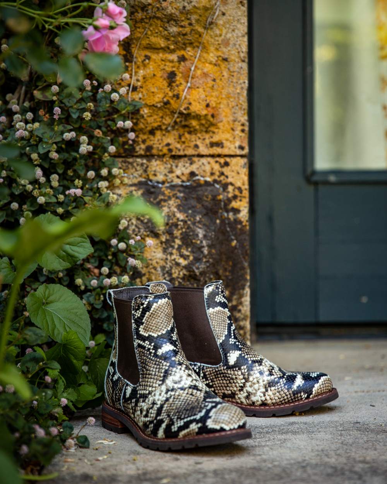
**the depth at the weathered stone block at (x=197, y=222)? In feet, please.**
Around 5.7 ft

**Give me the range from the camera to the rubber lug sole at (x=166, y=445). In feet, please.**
Around 4.3 ft

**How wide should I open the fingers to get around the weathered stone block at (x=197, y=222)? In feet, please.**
Around 0.7 ft

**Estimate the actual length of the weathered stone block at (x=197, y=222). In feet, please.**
Around 1.3 ft

